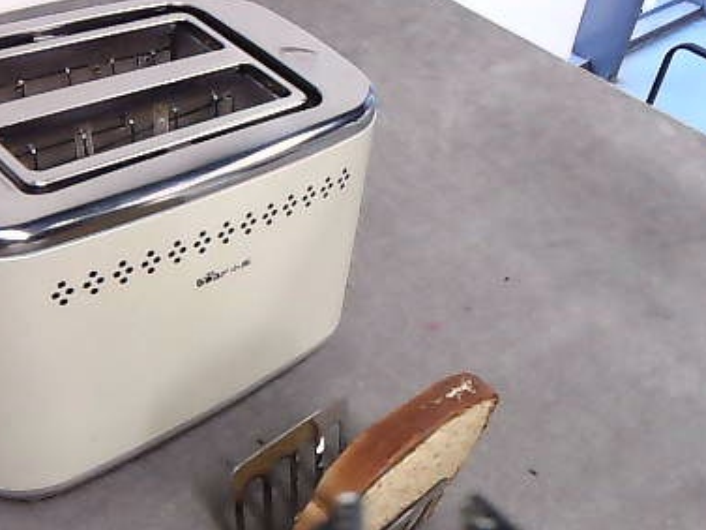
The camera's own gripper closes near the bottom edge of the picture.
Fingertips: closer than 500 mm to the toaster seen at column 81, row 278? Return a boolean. true
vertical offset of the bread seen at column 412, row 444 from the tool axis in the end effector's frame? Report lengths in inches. down by 3.2
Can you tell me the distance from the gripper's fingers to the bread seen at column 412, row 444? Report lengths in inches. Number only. 8.0
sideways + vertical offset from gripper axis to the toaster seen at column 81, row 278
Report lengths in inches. left by 5.4, then down by 0.9
